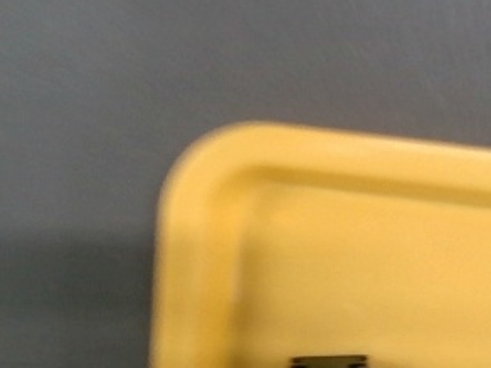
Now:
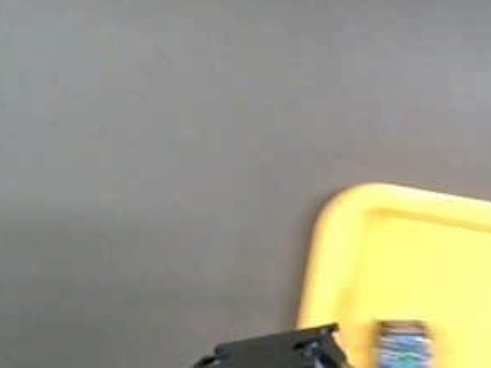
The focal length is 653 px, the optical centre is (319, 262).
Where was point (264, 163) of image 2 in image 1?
[81, 109]
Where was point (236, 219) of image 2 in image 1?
[48, 203]
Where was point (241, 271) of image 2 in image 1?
[66, 286]
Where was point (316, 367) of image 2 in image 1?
moved
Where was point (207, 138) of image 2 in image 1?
out of view
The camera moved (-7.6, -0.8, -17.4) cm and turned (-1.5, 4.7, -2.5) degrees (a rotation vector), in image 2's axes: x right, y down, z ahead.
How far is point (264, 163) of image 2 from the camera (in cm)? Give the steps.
Match in image 1: (81, 109)
Lens distortion: small
With the camera's turn undone = (81, 109) rotated by (1.5, -4.7, 2.5) degrees = (24, 73)
Shift in x = 24 - 264 = -240 px
Pixels from centre = 24 - 319 = -295 px
Depth = (focal length * move right - pixels from centre * move ahead) / shift = (653 * (-7.6) - (-295) * (-17.4)) / (-240) = (-4962.8 - 5133) / (-240) = -10095.8 / (-240) = 42.1 cm
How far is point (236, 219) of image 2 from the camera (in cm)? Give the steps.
Match in image 1: (48, 203)
Lens distortion: small
With the camera's turn undone = (48, 203) rotated by (1.5, -4.7, 2.5) degrees = (-15, 170)
Shift in x = -15 - 236 = -251 px
Pixels from centre = -15 - 319 = -334 px
Depth = (focal length * move right - pixels from centre * move ahead) / shift = (653 * (-7.6) - (-334) * (-17.4)) / (-251) = (-4962.8 - 5811.6) / (-251) = -10774.4 / (-251) = 42.9 cm
